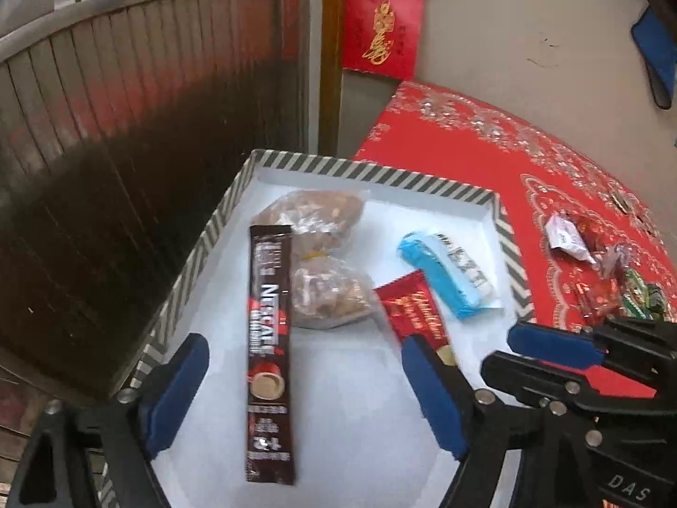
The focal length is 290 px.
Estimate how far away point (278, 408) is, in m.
0.128
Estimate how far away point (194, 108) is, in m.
0.315
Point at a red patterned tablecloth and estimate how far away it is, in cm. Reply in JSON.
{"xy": [471, 134], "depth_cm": 36.3}
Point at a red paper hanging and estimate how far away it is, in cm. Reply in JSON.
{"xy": [382, 27], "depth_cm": 46.3}
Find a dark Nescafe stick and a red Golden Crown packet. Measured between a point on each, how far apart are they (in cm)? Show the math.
Dark Nescafe stick: pixel (269, 353), depth ≈ 13.9 cm
Red Golden Crown packet: pixel (415, 313), depth ≈ 15.0 cm
Gap across the image ≈ 8.2 cm
Depth gap = 15.0 - 13.9 = 1.1 cm
Straight-line distance = sqrt(gap across the image^2 + depth gap^2) = sqrt(8.2^2 + 1.1^2) = 8.3 cm
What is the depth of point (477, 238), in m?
0.220
